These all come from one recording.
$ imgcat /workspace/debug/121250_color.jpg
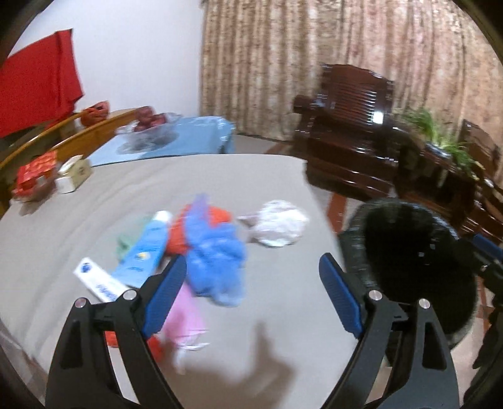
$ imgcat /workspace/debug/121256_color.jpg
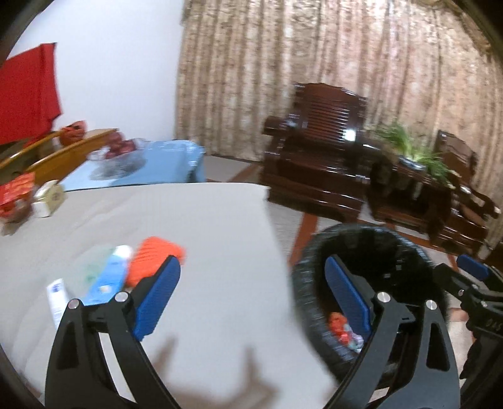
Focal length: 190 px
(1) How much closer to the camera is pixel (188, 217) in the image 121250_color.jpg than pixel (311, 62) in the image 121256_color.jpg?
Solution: 123.7 cm.
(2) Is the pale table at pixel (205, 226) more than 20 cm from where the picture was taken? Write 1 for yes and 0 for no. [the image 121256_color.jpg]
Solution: 1
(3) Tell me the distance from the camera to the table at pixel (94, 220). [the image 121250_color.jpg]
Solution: 30.5 cm.
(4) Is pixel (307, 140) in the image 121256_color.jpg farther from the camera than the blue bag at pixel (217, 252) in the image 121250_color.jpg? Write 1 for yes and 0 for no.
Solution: 1
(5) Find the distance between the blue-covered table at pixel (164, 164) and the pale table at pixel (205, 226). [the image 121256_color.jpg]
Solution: 43.4 cm.
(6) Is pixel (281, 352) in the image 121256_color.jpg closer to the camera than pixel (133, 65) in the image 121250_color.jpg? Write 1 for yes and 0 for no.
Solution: 1
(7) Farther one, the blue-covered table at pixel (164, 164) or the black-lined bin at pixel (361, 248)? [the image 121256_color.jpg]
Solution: The blue-covered table.
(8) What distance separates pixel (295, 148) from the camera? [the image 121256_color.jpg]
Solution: 160.0 cm.
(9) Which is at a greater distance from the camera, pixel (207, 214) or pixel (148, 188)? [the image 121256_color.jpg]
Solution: Pixel (148, 188).
